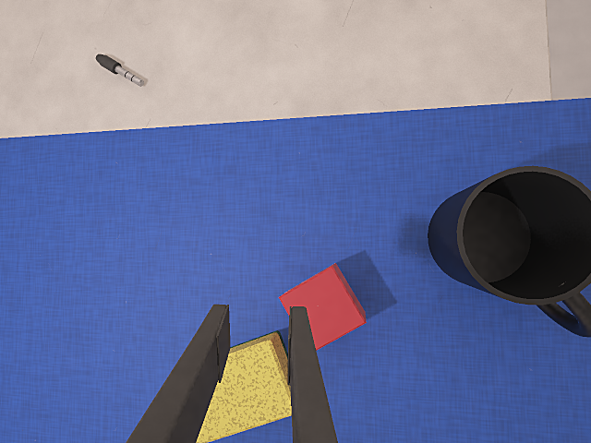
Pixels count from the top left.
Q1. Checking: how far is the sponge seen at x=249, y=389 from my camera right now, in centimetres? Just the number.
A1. 28.1

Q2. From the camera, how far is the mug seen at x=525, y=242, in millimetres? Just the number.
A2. 286

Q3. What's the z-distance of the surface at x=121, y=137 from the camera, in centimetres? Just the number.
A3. 34.7

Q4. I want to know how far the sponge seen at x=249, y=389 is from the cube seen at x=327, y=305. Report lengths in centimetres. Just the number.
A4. 8.6

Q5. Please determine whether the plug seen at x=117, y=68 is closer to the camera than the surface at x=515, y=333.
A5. No.

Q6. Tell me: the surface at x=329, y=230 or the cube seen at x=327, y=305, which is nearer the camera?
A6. cube seen at x=327, y=305

